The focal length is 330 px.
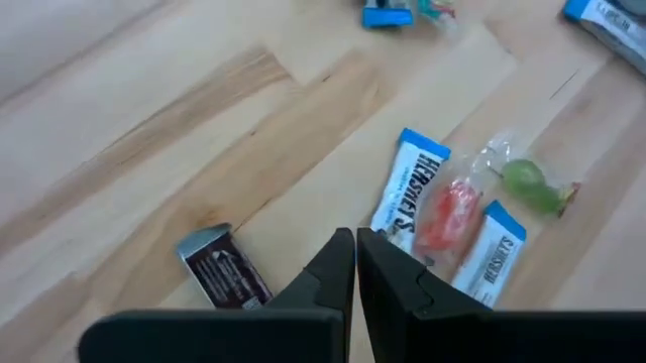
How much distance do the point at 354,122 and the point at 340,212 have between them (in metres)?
0.06

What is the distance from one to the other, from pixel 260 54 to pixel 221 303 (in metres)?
0.15

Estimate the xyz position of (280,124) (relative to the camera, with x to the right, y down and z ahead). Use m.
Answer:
(-0.028, -0.037, 0.202)

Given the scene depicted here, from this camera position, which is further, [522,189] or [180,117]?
[522,189]

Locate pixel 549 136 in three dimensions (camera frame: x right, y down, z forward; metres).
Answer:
(0.161, -0.035, 0.233)

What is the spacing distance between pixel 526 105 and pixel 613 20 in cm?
10.4

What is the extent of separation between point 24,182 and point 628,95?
1.344ft

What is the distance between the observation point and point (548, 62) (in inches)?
9.64

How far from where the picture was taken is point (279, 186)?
19.5 cm

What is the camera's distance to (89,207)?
176mm

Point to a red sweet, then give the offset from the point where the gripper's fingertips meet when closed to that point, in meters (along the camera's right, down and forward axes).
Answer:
(450, 214), offset (0.067, -0.001, 0.092)

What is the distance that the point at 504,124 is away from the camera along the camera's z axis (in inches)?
8.99

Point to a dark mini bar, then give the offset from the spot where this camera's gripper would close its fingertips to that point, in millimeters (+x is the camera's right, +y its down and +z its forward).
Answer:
(222, 268), offset (-66, 27, 68)

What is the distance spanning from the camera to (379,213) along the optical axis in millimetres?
192

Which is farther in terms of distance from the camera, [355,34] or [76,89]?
[355,34]

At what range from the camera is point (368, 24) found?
221 mm

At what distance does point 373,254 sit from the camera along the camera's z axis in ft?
0.27

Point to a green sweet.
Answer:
[530,182]

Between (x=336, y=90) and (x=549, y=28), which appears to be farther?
(x=549, y=28)

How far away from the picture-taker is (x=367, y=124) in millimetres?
211
